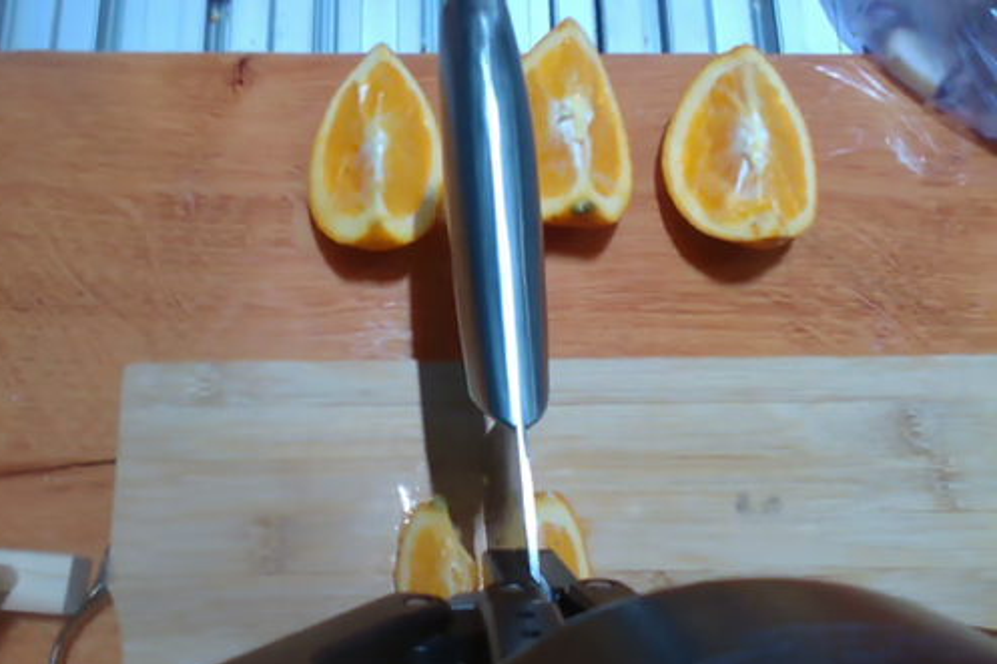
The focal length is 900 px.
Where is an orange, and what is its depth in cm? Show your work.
Pixel: (737, 143)
Endpoints: (668, 190), (802, 123)
Apparent size = √((802 − 668)² + (190 − 123)²) = 150 px
Physical size ≈ 5.3 cm
Distance = focal length × physical size / apparent size = 900 × 5.3 / 150 = 31.8 cm
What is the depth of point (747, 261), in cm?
34.8
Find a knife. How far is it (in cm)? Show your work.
Pixel: (490, 159)
Endpoints: (456, 293), (544, 285)
Apparent size = √((544 − 456)² + (293 − 285)²) = 88 px
Physical size ≈ 2.0 cm
Distance = focal length × physical size / apparent size = 900 × 2.0 / 88 = 20.5 cm
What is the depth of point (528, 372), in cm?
20.0
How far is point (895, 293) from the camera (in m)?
0.344
